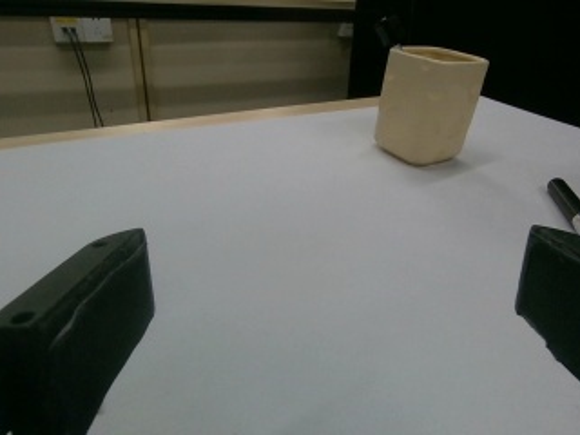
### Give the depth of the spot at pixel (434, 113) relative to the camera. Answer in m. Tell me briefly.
Maybe 0.386 m.

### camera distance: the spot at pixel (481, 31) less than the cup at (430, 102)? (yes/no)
No.

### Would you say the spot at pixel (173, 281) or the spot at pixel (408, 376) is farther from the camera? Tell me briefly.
Looks like the spot at pixel (173, 281).

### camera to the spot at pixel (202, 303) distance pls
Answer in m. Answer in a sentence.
The spot at pixel (202, 303) sits about 0.231 m away.

